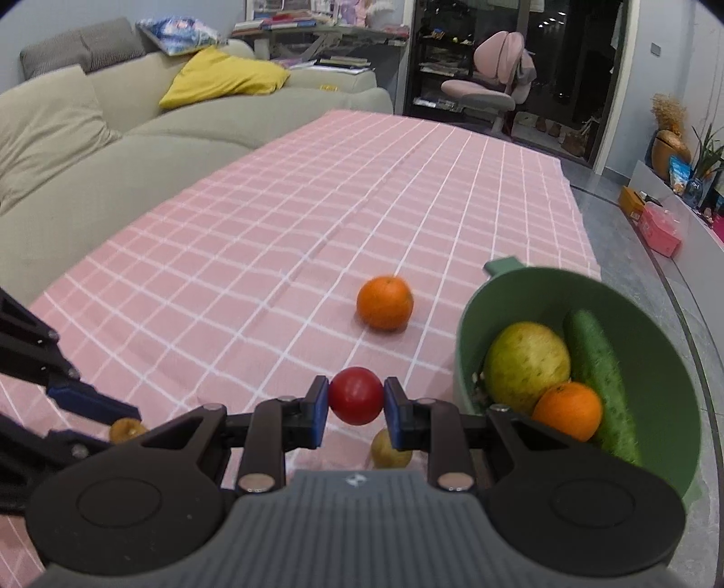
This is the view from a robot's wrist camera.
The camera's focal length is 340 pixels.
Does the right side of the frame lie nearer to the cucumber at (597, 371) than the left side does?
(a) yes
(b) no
(a)
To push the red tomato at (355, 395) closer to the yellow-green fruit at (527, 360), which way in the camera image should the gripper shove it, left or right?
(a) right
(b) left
(a)
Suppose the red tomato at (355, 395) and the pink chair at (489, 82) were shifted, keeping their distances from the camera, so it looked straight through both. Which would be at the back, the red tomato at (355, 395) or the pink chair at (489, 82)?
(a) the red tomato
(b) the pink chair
(b)
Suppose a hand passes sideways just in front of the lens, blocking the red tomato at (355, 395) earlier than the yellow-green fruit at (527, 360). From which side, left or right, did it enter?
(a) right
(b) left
(b)
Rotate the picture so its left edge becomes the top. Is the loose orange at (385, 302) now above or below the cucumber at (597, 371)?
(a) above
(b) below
(a)
